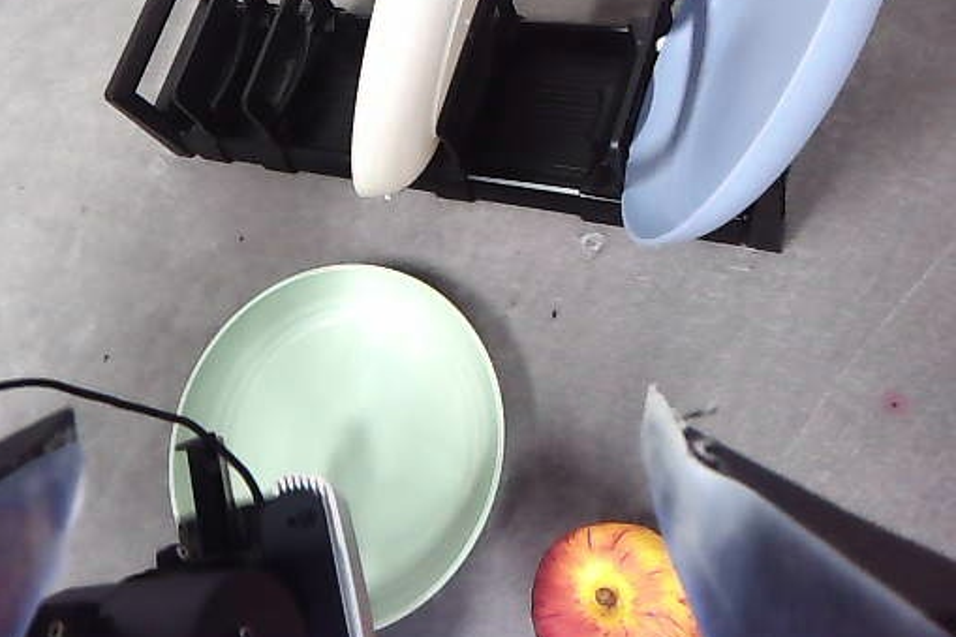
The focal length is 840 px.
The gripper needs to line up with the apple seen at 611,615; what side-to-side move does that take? Right by 9.7cm.
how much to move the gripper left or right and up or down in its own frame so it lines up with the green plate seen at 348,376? Left by 1.2cm and down by 16.4cm.
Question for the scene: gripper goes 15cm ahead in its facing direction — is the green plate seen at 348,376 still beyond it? Yes.
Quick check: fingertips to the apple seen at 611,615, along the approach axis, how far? About 15.2cm.
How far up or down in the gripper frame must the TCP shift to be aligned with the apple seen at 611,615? Down by 18.0cm.
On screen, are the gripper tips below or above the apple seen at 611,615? Above.
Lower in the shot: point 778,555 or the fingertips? Point 778,555.
